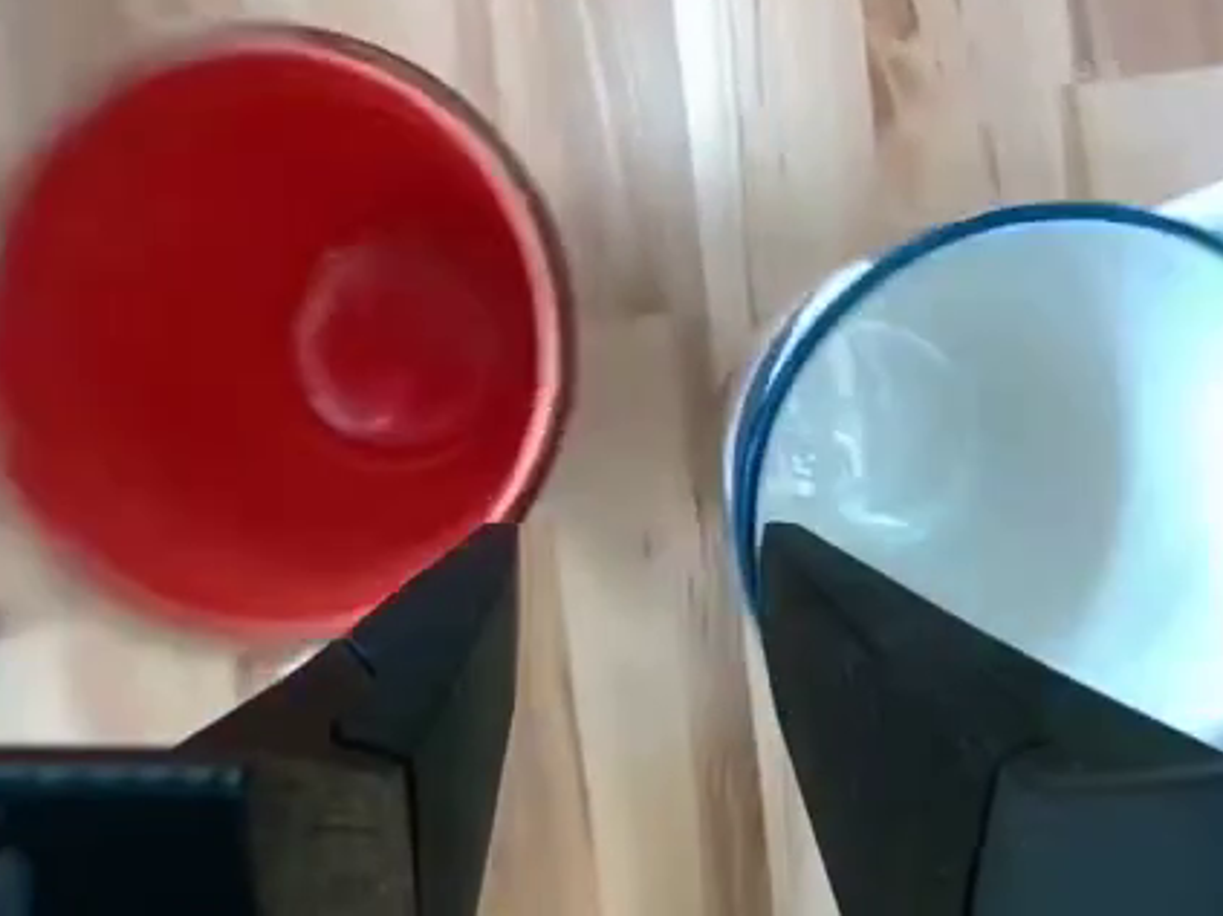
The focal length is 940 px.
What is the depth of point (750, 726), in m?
0.24
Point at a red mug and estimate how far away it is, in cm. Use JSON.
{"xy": [276, 322], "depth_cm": 21.6}
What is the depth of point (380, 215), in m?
0.22
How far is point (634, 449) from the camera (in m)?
0.23
